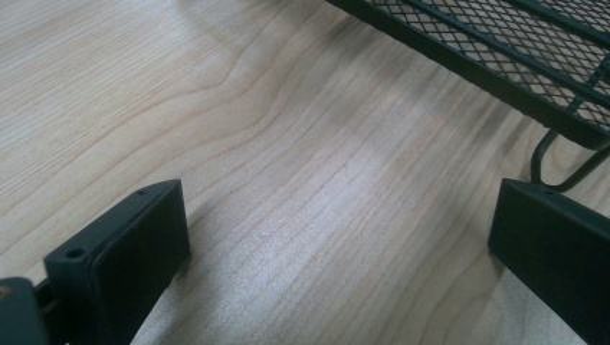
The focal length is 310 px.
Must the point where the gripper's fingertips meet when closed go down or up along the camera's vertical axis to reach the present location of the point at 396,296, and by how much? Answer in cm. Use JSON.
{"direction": "down", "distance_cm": 3.0}

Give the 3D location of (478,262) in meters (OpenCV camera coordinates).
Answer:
(0.055, 0.029, 0.099)

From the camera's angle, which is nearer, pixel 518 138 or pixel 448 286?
pixel 448 286

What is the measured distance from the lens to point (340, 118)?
123mm

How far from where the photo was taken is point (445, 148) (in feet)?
0.382

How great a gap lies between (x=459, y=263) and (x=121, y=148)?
12.5 cm

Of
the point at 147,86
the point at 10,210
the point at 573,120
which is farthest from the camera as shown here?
the point at 147,86

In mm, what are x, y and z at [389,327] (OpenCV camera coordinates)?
(24, 45, 90)

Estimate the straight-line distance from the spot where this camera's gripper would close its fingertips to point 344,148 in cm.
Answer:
1.7

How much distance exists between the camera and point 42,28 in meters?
0.145

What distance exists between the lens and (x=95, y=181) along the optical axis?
110 mm

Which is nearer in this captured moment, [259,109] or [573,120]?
[573,120]

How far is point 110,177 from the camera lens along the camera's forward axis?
0.111 meters

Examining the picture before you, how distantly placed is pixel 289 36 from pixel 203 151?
2.68 inches

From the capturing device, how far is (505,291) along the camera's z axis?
0.095m

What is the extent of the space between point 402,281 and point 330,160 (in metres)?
0.047

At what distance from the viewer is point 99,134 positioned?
4.69 inches

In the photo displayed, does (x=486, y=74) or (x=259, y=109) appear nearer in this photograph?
(x=486, y=74)

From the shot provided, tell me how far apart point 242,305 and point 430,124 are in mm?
94

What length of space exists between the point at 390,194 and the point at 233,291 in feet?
0.198

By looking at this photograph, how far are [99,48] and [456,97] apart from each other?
0.515ft

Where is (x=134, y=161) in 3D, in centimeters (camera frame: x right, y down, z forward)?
(-6.3, -0.4, 11.4)

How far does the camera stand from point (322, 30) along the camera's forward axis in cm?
14.4

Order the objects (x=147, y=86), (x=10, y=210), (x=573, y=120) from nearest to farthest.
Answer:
(x=573, y=120), (x=10, y=210), (x=147, y=86)

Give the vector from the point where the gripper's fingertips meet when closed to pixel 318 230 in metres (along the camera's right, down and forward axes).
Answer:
(-0.005, 0.012, -0.011)

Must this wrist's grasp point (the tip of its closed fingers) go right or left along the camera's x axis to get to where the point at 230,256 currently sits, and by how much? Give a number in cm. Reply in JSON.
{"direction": "left", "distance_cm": 3.3}

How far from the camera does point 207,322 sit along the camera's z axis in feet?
0.297
